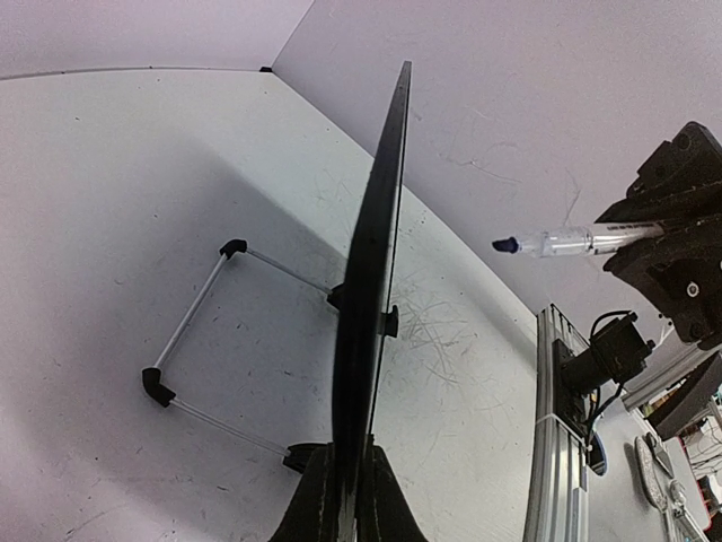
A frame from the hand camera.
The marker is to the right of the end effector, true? Yes.
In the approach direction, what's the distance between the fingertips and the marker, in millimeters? ~30 mm.
